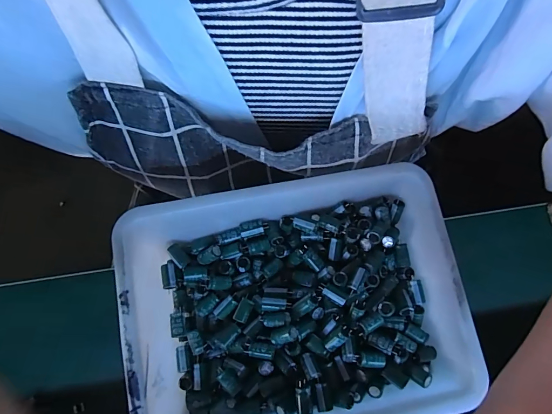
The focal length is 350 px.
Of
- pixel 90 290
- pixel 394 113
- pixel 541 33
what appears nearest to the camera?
pixel 541 33

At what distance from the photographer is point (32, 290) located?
0.29 meters

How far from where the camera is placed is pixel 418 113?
0.666 ft

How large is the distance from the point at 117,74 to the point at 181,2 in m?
0.05

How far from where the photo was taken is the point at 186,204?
0.23 m

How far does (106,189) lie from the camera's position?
886 mm

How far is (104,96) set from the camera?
0.691ft

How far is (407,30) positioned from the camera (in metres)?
0.17

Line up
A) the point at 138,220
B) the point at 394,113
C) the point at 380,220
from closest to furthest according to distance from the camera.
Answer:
the point at 394,113
the point at 138,220
the point at 380,220

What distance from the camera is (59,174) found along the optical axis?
0.87 meters

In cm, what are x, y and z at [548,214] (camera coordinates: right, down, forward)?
(23.8, 0.7, 29.5)

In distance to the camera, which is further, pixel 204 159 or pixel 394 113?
pixel 204 159

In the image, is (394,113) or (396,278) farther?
(396,278)

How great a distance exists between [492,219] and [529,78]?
0.16 metres

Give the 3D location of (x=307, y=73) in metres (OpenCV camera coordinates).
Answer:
(0.018, -0.073, 0.204)

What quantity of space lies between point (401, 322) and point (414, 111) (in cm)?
13.5

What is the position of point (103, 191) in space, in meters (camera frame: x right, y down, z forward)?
(-0.412, -0.034, 0.884)

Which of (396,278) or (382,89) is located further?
(396,278)

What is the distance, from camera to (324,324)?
9.19 inches

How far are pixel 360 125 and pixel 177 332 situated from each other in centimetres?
18.1

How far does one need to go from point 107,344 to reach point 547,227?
0.41 m

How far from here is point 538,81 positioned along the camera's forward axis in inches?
7.00

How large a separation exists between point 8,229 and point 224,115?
0.77m
